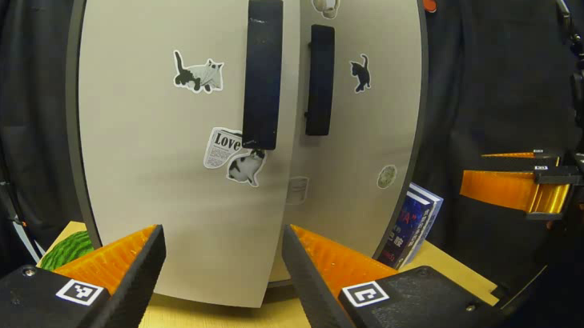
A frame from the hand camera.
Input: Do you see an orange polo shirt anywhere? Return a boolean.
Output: false
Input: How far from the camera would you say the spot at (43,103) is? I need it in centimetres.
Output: 43.2 cm
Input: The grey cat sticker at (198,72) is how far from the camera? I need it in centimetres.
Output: 21.7 cm
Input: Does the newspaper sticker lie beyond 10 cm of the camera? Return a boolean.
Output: true
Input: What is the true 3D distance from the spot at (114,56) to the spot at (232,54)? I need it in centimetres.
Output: 13.7 cm
